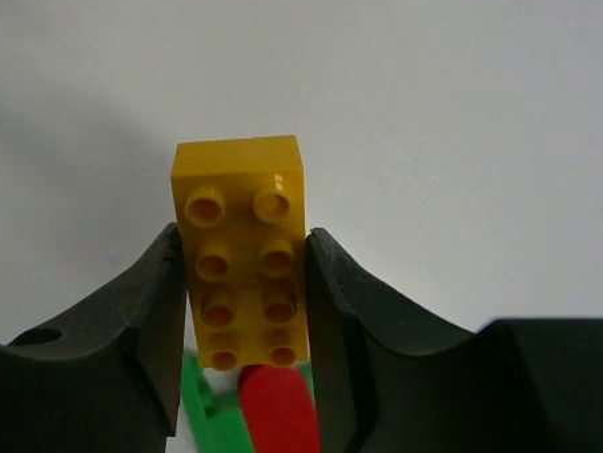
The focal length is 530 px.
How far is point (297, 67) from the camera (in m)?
0.34
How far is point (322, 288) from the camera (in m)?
0.10
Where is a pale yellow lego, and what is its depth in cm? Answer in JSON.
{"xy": [237, 187], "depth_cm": 12.4}
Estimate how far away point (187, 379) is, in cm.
28.4
